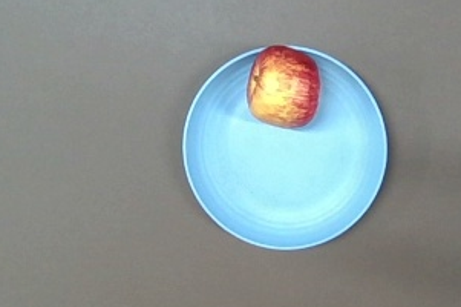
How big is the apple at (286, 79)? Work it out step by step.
Physical span ≈ 6.9 cm
Edge pixels: (276, 124), (293, 49)
Span in pixels = √((293 − 276)² + (124 − 49)²) = 77 px
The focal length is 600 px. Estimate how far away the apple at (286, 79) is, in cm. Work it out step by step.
Depth = focal length × physical span ÷ span in pixels = 600 × 6.9 ÷ 77 = 53.8 cm
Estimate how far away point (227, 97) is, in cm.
59.2
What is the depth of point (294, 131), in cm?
59.9
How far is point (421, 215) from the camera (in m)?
0.615
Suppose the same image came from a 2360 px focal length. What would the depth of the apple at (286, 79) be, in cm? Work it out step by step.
Depth = focal length × physical span ÷ span in pixels = 2360 × 6.9 ÷ 77 = 211.5 cm
